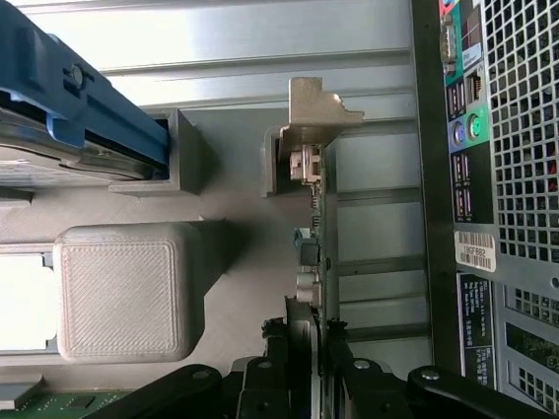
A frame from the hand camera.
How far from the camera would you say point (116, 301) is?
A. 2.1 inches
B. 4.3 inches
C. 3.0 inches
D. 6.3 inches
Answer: C
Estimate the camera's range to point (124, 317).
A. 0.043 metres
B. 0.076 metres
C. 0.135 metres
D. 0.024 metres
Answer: B
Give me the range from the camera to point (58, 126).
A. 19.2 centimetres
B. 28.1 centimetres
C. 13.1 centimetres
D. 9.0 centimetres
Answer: D
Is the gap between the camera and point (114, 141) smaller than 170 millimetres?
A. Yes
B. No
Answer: A
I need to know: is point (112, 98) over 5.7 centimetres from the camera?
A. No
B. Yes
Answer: B
